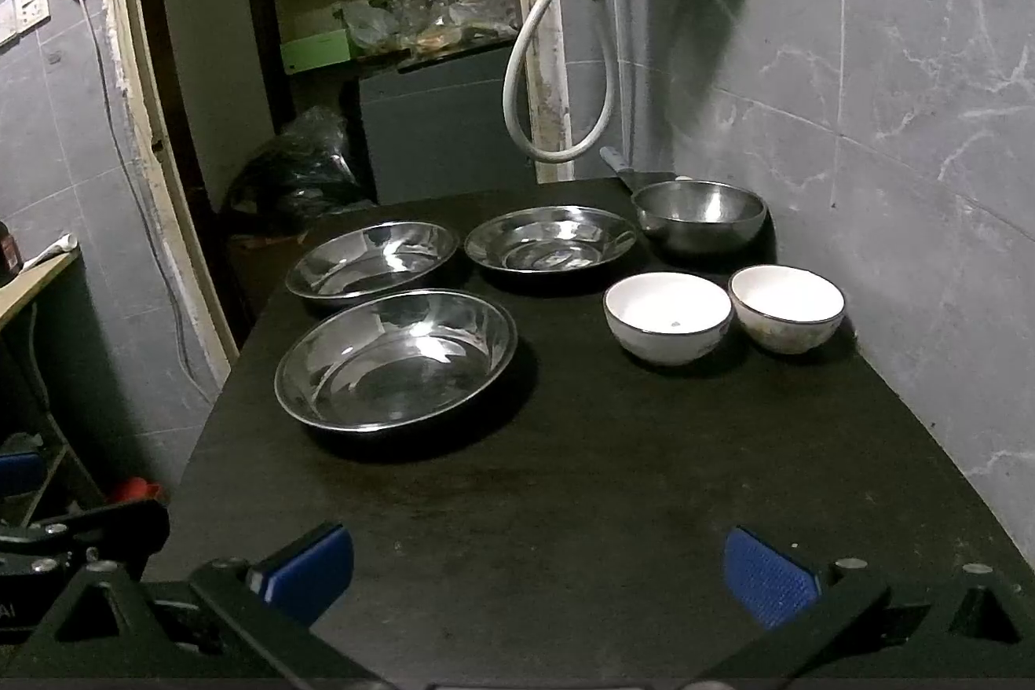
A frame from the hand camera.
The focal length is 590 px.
Input: In the robot's view, is the steel bowl at x=403, y=357 narrower than 300 mm?
Output: Yes.
Input: Take the shallow grey metal dish at x=533, y=240 as the reference point: in the frame, is the steel bowl at x=403, y=357 up or down from it?
Output: down
Input: Hey, the place where the white bowl at x=686, y=312 is: how would the steel bowl at x=403, y=357 have to move to get there, in the camera's left/right, up/down and forward/back? Use mm.
Output: 203 right, 32 up, 14 back
